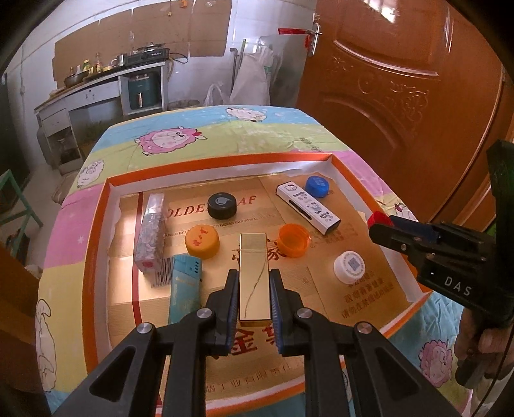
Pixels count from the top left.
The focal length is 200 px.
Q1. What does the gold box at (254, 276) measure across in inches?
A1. 0.7in

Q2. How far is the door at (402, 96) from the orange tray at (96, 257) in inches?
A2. 29.1in

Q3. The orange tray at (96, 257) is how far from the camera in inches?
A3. 5.1in

